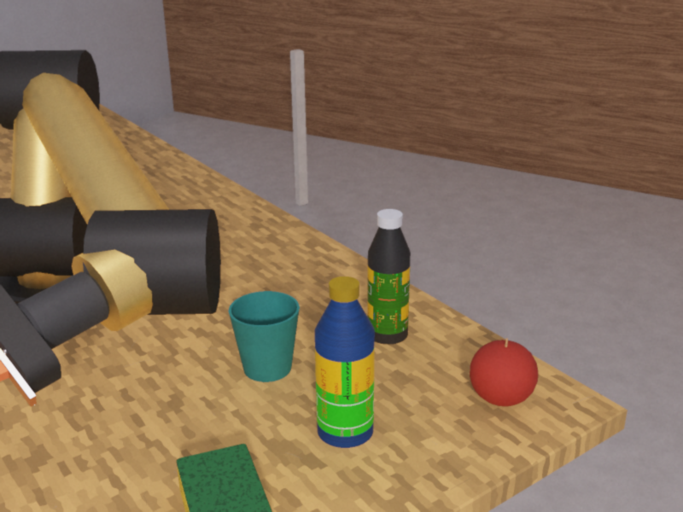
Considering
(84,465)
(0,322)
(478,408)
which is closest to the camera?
(0,322)

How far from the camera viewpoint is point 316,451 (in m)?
0.86

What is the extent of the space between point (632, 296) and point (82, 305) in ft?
7.87

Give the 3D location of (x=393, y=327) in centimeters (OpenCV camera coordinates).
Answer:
(6.4, 8.9, 103.2)

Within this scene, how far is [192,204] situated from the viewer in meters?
1.45

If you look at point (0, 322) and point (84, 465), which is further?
point (84, 465)

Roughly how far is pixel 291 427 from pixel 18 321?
30.9 cm

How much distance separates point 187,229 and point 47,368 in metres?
0.18

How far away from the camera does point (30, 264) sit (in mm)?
1081

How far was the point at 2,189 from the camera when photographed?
152.6 centimetres

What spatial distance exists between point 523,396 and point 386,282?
0.21 meters

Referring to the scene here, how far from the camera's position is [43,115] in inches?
40.64

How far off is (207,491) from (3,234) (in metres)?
0.50

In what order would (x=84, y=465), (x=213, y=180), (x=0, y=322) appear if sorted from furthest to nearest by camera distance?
(x=213, y=180)
(x=84, y=465)
(x=0, y=322)

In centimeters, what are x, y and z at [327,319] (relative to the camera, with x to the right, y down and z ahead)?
(-1.4, 6.3, 81.8)

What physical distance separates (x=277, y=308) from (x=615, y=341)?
1835mm

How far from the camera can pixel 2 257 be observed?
107.3 centimetres

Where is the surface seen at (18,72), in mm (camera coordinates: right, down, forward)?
(-427, -242, 1098)

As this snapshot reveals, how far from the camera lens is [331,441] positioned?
86.7cm

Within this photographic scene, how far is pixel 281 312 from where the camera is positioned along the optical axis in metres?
1.00

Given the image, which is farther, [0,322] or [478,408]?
[478,408]

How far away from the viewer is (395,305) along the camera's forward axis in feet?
3.34
